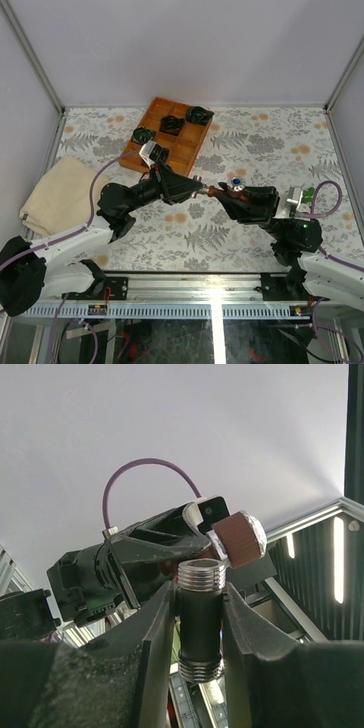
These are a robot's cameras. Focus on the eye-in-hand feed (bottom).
| camera depth of the short black pipe at (201, 626) | 0.116 m |
| farther one between the surface at (122, 558) and the surface at (199, 425) | the surface at (199, 425) |
| distance between the short black pipe at (201, 626) and the surface at (345, 528) | 3.506 m |
| closest to lens, the surface at (19, 525) or the surface at (345, 528) | the surface at (19, 525) |
